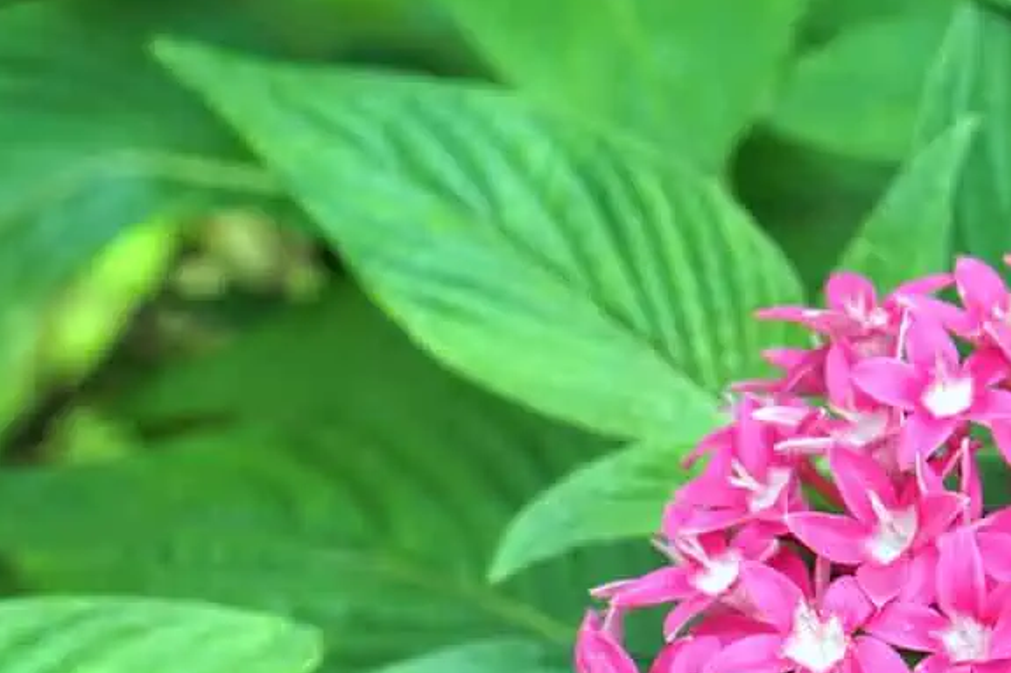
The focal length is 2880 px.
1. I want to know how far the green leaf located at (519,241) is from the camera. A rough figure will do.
249mm
